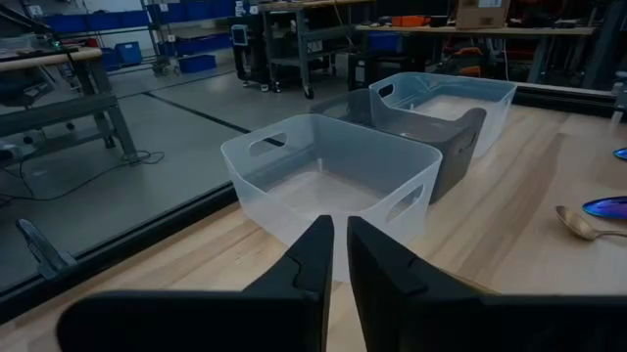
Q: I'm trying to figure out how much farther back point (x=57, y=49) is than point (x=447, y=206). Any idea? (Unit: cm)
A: 158cm
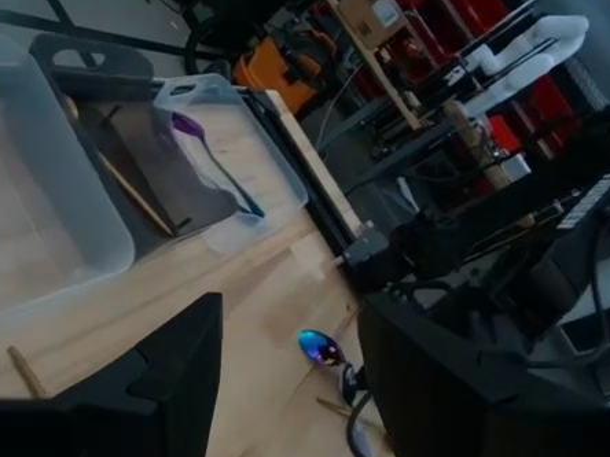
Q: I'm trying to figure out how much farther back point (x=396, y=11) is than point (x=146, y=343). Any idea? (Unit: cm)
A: 243cm
